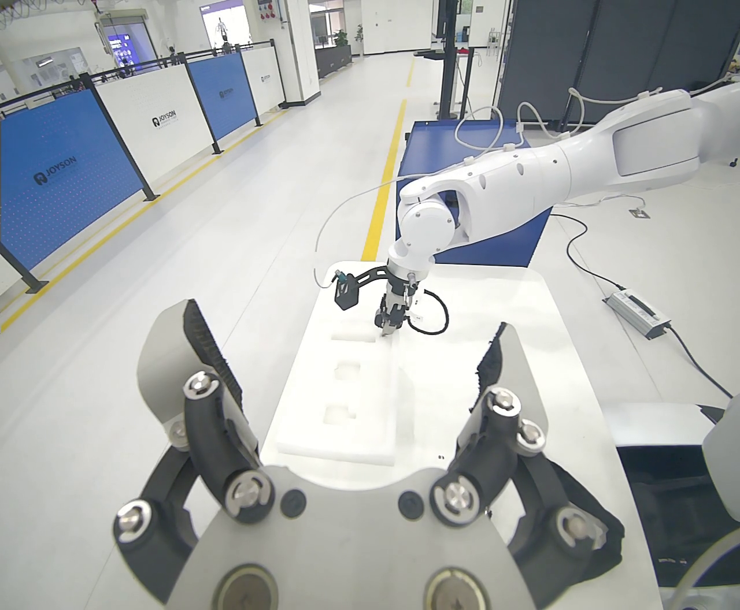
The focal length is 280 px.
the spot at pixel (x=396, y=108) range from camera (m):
4.64
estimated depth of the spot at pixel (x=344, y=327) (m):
0.62
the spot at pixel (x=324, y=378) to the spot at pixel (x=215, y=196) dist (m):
2.97
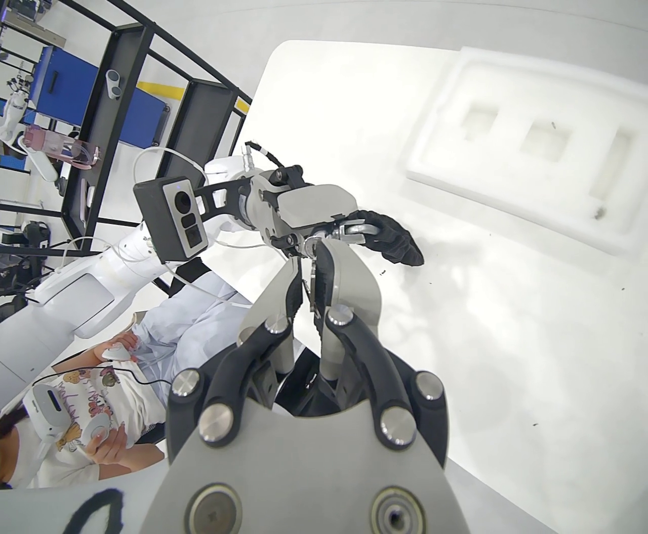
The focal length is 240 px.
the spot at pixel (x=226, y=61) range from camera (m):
1.66
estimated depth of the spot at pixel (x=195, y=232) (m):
0.22
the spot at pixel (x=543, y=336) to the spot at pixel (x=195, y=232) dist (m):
0.46
